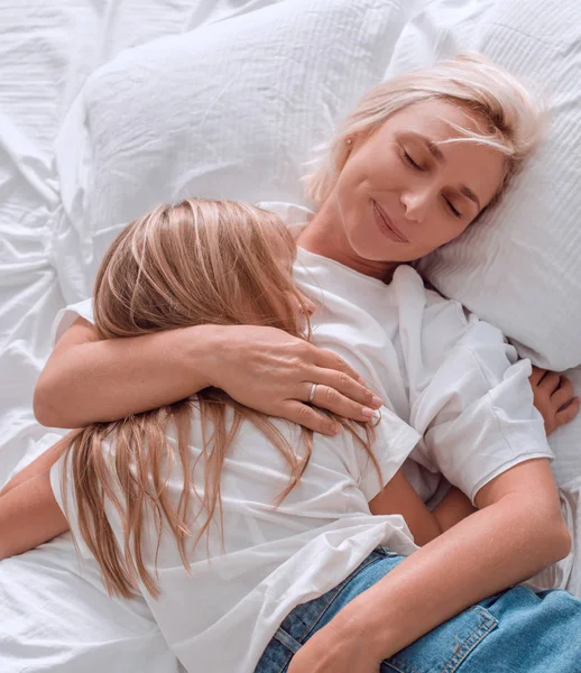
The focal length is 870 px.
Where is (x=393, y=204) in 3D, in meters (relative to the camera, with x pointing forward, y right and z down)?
(1.26, 0.15, -0.19)

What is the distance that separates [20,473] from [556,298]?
2.67 ft

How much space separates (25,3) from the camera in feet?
5.87

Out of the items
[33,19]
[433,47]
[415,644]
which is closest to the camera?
[415,644]

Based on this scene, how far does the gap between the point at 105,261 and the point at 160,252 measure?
0.32ft

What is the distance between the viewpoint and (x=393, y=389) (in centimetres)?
125

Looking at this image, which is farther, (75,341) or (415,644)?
(75,341)

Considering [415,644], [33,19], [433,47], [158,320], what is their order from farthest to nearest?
[33,19] → [433,47] → [158,320] → [415,644]

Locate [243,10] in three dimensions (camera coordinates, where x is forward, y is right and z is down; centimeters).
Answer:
(170, -9, -64)

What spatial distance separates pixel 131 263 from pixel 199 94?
1.50 feet

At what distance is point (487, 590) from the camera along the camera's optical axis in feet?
3.40

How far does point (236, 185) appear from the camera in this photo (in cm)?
148

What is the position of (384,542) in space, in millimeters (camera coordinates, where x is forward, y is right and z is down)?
(1115, 120, 264)

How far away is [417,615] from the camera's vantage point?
39.5 inches

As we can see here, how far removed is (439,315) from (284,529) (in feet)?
1.36

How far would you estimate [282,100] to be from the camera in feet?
4.86

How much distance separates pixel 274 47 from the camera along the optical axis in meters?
1.50

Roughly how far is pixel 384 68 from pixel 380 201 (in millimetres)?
362

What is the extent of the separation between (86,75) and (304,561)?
1.10m

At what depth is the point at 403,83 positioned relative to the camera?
1322mm

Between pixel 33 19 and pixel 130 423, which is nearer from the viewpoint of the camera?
pixel 130 423

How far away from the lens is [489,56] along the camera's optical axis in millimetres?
1335

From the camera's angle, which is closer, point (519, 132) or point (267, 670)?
point (267, 670)
